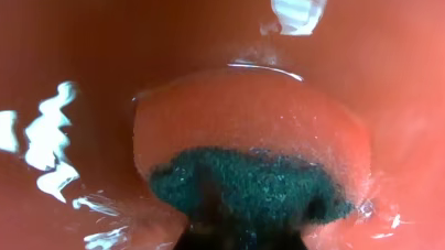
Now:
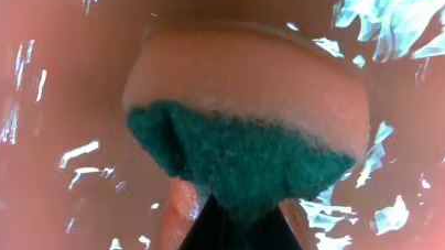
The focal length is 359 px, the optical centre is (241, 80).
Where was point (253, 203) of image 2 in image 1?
on the gripper
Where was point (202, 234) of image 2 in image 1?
on the gripper
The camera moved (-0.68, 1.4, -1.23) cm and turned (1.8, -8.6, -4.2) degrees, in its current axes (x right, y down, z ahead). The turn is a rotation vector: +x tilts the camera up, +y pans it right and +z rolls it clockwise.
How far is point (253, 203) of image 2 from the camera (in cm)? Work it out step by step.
Match in image 1: it moves with the camera, so can't triangulate
Depth ≈ 7.8 cm
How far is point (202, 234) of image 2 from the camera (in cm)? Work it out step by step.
Match in image 1: it moves with the camera, so can't triangulate
Depth ≈ 6.8 cm
